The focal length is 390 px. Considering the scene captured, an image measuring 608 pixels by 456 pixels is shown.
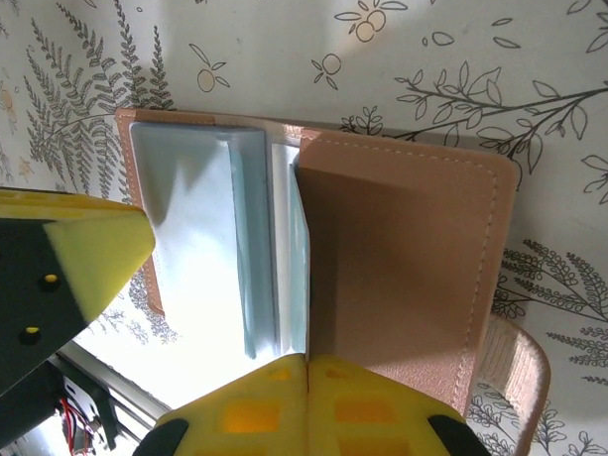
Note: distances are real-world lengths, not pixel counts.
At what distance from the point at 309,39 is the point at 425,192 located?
55 millimetres

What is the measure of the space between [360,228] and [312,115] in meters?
0.038

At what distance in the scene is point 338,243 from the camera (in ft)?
0.376

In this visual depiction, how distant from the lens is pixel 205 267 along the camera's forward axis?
15.2 centimetres

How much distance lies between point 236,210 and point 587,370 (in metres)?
0.108

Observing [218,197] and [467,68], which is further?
[218,197]

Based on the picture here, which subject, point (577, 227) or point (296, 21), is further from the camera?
point (296, 21)

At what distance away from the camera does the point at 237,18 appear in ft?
0.399

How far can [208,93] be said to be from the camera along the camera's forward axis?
14.0 cm

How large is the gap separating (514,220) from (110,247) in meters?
0.124

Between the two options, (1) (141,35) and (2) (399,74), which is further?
(1) (141,35)

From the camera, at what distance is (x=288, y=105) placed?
0.122 m

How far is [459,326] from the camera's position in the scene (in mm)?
103

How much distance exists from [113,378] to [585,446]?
309 millimetres

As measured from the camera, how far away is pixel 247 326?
14.3 centimetres

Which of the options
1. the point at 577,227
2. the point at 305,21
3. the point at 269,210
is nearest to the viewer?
the point at 577,227

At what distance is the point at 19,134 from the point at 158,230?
0.157 metres

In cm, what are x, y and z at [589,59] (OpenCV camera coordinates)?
(5.8, -3.4, 7.8)

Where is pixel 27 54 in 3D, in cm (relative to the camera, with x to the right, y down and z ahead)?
(-14.8, -9.3, 20.4)

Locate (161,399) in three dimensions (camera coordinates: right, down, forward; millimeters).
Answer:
(-101, 121, 271)

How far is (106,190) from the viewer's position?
0.672 feet

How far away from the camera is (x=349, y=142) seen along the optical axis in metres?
0.104

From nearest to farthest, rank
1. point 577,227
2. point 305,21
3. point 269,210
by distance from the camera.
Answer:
point 577,227
point 305,21
point 269,210
